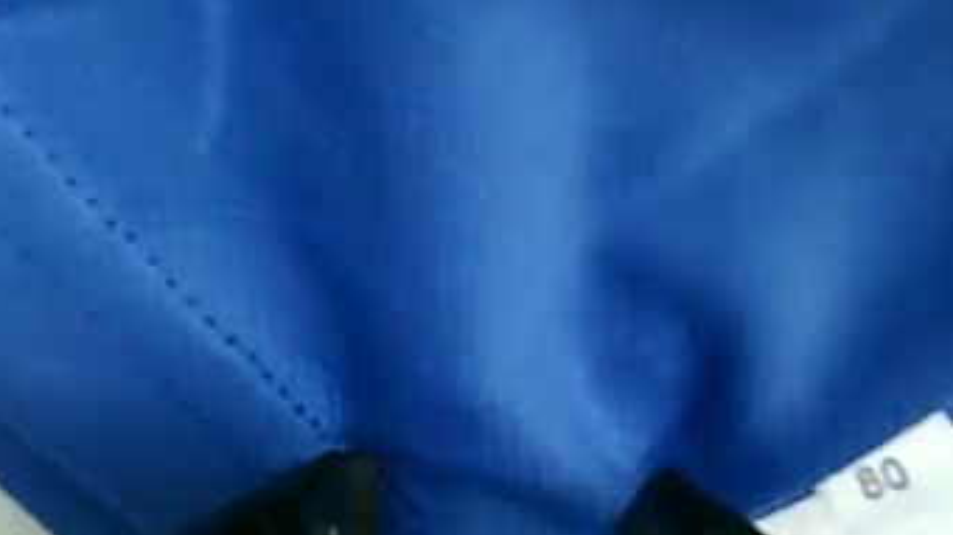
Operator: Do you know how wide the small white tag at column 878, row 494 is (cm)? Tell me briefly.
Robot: The width of the small white tag at column 878, row 494 is 1.3cm.
